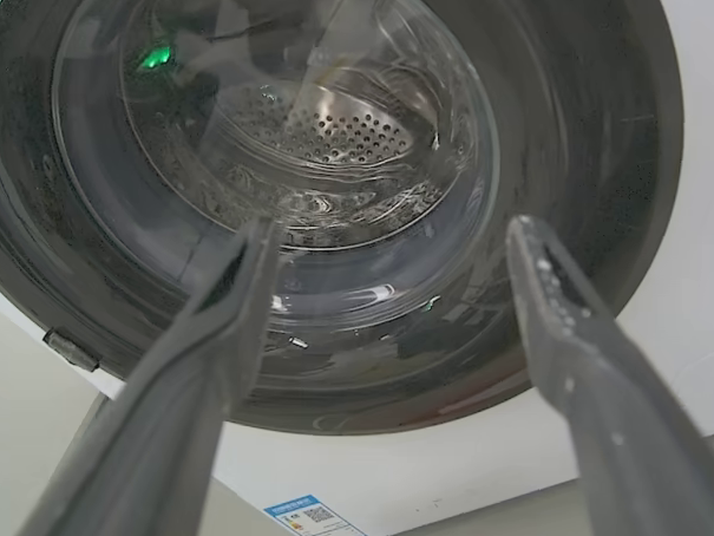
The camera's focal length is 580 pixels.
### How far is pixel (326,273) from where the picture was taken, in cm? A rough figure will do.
50 cm.

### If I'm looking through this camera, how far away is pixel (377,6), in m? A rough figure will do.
0.33 m.

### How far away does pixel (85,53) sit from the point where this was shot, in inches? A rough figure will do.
14 in.

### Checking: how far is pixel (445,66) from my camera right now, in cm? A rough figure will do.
35 cm.

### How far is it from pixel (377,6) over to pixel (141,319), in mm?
306 mm.

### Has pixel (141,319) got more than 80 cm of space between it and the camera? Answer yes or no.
No.

